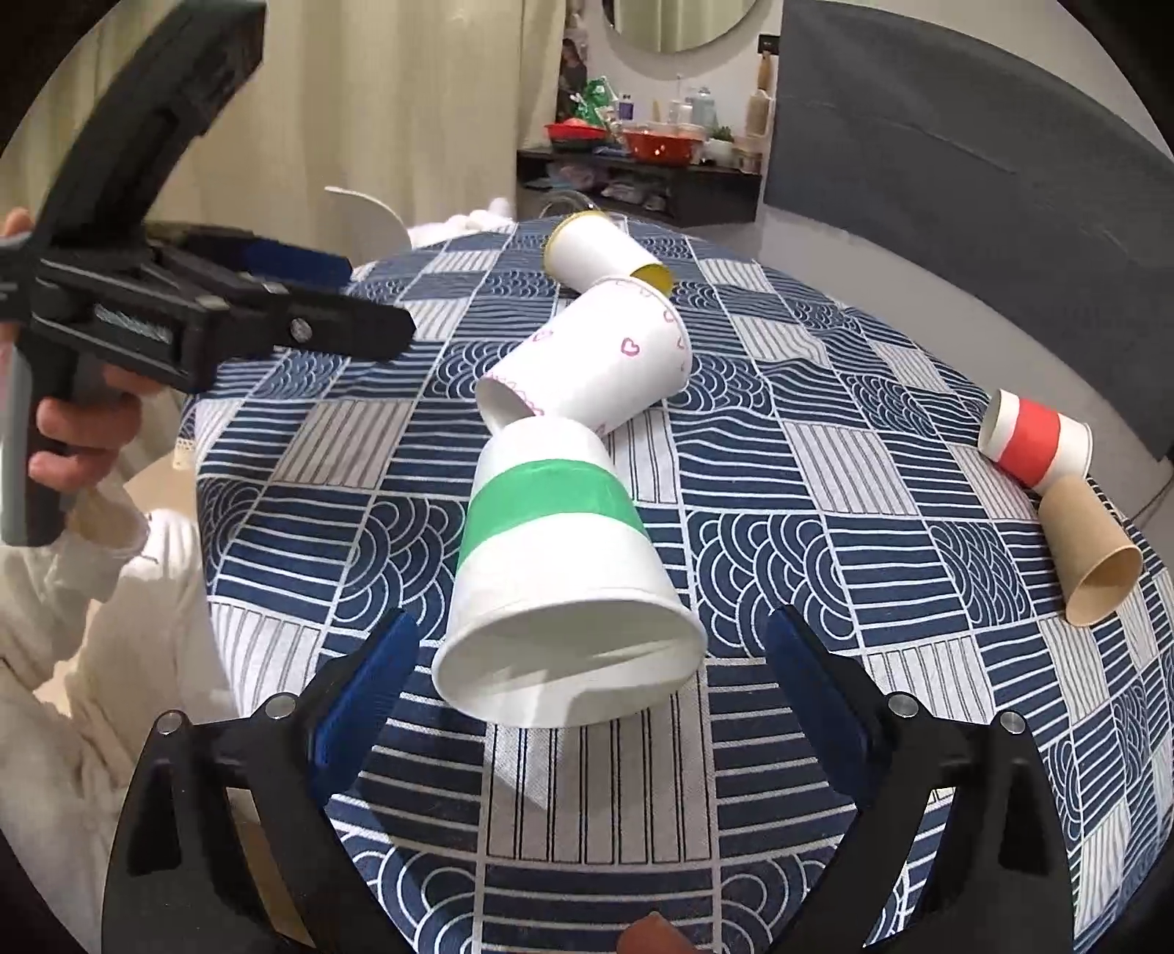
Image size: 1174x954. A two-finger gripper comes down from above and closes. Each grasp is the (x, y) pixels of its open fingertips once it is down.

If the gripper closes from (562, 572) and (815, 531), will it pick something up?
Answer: No

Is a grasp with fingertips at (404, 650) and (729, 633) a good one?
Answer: Yes

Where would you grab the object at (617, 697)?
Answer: [[430, 561], [663, 535]]

